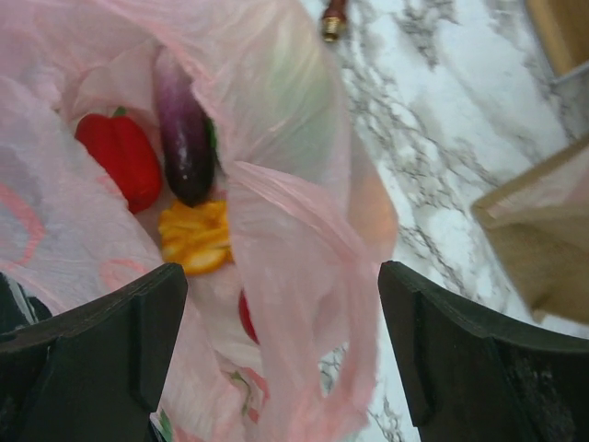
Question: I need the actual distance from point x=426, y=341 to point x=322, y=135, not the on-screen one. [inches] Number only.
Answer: 8.0

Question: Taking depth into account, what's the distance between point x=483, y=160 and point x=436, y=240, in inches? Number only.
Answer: 3.9

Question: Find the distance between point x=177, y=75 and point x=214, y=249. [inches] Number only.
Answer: 6.2

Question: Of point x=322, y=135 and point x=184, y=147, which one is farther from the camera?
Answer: point x=184, y=147

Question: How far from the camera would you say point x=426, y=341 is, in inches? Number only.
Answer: 4.0

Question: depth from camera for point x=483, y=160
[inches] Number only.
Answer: 14.8

